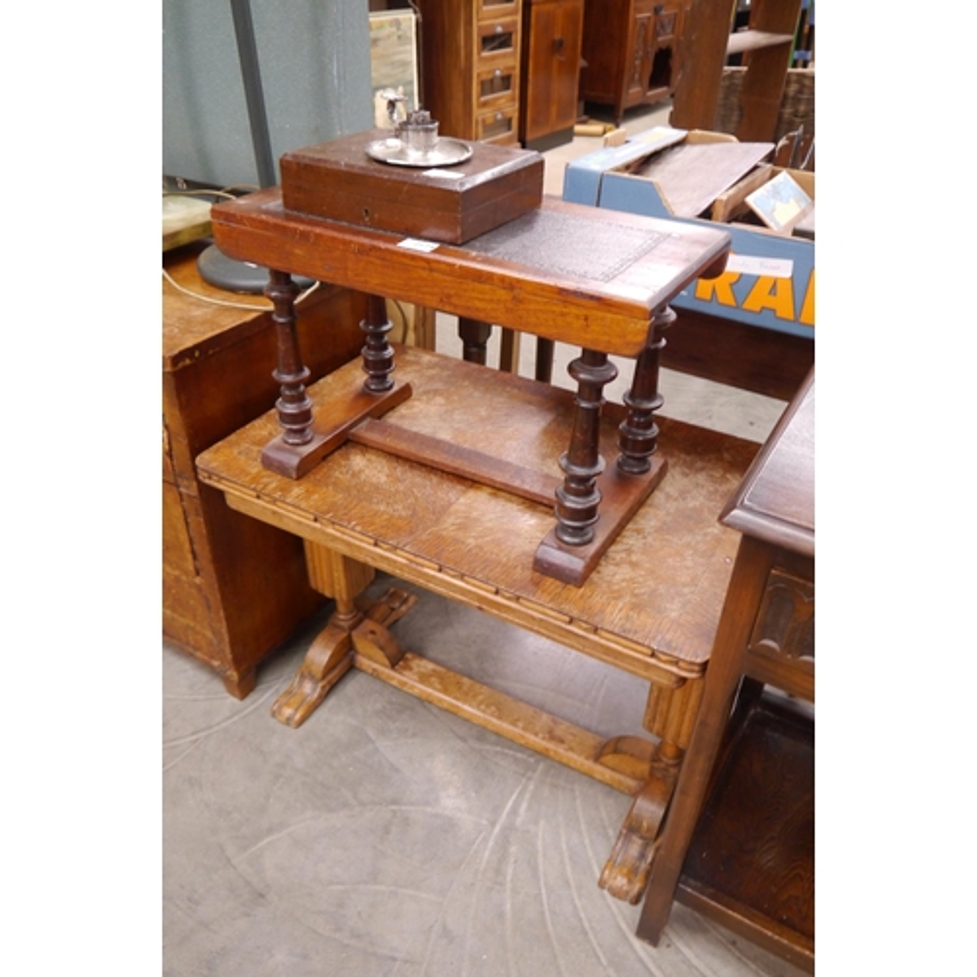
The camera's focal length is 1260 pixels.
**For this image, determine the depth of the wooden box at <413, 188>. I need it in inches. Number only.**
72.6

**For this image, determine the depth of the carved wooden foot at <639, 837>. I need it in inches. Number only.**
88.1

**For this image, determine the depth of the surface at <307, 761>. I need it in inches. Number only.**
96.7

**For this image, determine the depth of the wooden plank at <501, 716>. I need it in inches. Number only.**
96.8

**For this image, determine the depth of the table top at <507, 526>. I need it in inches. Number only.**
82.1

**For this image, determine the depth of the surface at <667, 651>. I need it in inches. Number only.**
73.5

